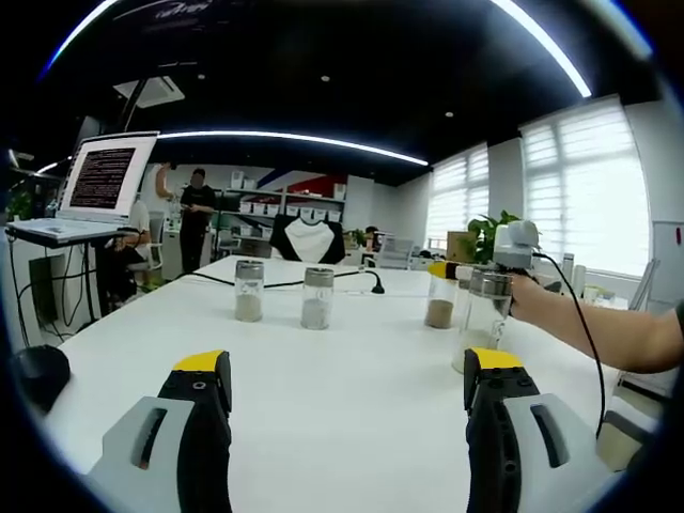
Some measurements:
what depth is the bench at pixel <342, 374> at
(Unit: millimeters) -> 207 millimetres
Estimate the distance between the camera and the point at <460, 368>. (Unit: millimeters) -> 212 millimetres
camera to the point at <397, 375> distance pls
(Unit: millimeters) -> 211 millimetres
